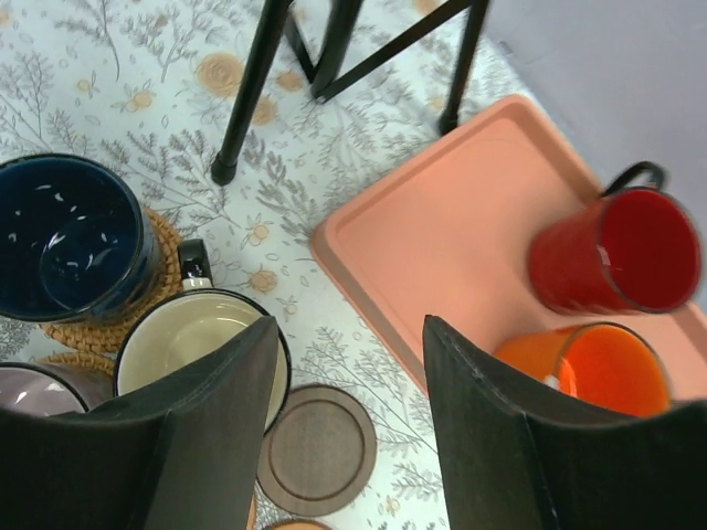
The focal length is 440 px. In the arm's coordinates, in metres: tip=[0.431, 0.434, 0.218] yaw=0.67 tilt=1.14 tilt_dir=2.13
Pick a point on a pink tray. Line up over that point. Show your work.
Pink tray: at (442, 243)
Going straight down, the gripper lands at: (295, 356)
Error right in the image ~ 0.114 m
Error up in the image ~ 0.091 m
Image right, in the arm's axes = (cos(yaw), sin(yaw)) = (cos(0.67), sin(0.67)) = (0.784, 0.621)
Image up, in the arm's axes = (-sin(yaw), cos(yaw)) = (-0.621, 0.784)
Move = error right * image right + error up * image up = 0.114 * (0.784, 0.621) + 0.091 * (-0.621, 0.784) = (0.033, 0.142) m
Goal = tip + move = (0.431, 0.434) + (0.033, 0.142) = (0.464, 0.576) m
Length of the move = sqrt(0.033**2 + 0.142**2) = 0.146 m
Lined up to begin with (within 0.02 m)? 0.146 >= 0.02, so no
